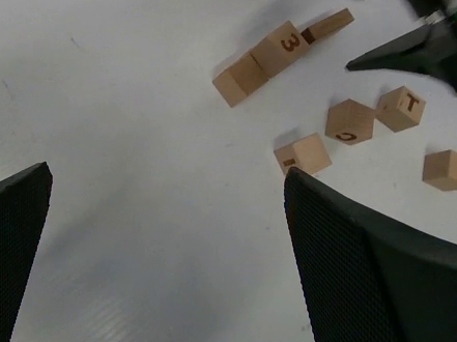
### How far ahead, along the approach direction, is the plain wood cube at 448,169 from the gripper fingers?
134mm

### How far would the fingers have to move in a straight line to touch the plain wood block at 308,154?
218mm

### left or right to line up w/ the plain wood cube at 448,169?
right

